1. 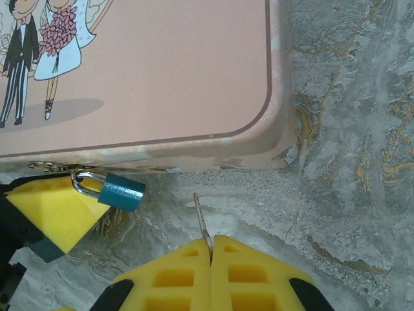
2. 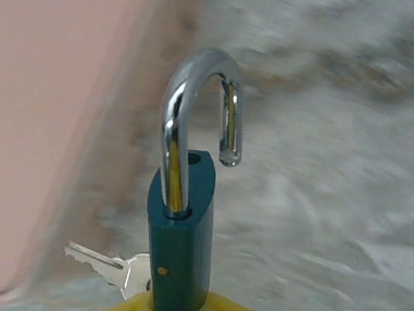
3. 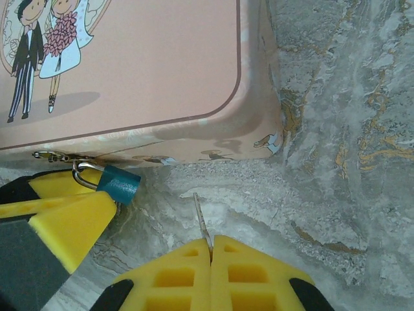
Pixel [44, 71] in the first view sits 130 mm from the camera.
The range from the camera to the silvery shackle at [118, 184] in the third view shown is 166 mm.
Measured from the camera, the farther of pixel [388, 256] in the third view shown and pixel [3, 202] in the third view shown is pixel [3, 202] in the third view shown.
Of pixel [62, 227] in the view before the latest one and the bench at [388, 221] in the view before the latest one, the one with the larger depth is the bench at [388, 221] in the view before the latest one.
